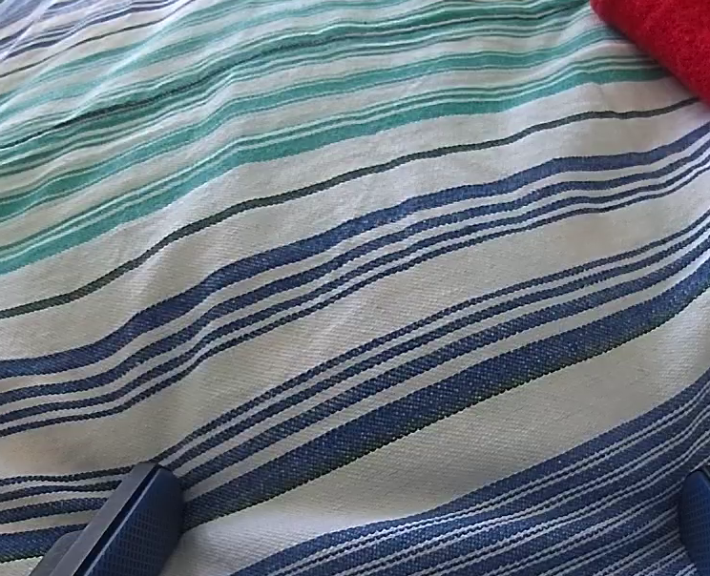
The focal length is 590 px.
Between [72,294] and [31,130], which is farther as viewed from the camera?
[31,130]

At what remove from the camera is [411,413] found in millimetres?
93

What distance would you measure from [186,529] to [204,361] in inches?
1.18

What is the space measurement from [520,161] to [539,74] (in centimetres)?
4.2

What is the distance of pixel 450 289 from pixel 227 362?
4.3 cm

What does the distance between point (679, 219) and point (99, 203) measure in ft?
0.44

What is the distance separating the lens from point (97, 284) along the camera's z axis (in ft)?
0.39

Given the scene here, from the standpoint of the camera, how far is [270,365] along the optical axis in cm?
10.2

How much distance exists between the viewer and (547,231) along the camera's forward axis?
0.12 m

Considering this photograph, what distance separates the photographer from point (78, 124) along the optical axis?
0.16m

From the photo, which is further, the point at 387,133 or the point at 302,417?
the point at 387,133

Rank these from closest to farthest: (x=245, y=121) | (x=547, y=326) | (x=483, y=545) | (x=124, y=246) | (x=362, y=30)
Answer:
(x=483, y=545)
(x=547, y=326)
(x=124, y=246)
(x=245, y=121)
(x=362, y=30)

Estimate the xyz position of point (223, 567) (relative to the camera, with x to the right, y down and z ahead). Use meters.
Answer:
(-0.022, 0.044, 0.086)

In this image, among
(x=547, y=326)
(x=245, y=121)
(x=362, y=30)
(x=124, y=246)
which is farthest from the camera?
(x=362, y=30)

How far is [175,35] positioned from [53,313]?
0.12 meters

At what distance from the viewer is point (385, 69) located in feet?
0.52

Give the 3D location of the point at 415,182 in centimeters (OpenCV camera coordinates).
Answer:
(1.3, -2.3, 12.8)

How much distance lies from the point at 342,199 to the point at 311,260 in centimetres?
1.8

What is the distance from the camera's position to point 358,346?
0.10 meters

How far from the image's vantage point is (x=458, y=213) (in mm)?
120

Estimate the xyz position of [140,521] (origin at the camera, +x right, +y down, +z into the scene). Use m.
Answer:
(-0.034, 0.036, 0.084)

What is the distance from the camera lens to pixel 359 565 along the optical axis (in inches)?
3.19

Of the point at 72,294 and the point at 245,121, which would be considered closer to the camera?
the point at 72,294
